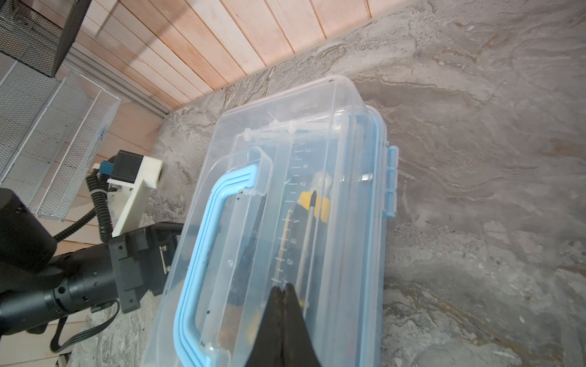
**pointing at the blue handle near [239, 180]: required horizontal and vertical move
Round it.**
left 3 cm and up 2 cm

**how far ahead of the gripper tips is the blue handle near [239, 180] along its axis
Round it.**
8 cm

